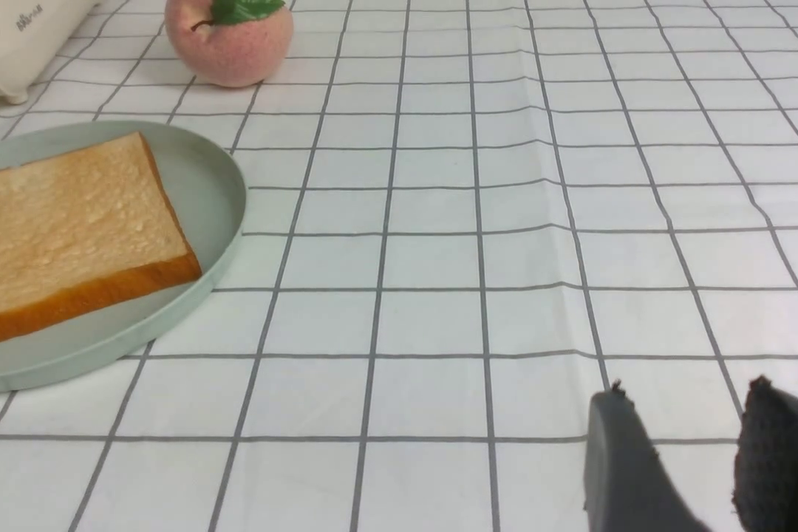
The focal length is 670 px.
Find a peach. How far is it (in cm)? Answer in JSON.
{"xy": [230, 37], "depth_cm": 42.9}
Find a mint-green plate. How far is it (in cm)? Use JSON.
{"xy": [210, 184], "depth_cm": 36.9}
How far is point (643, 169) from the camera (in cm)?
37.6
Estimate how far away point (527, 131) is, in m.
0.410
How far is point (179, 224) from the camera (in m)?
0.347
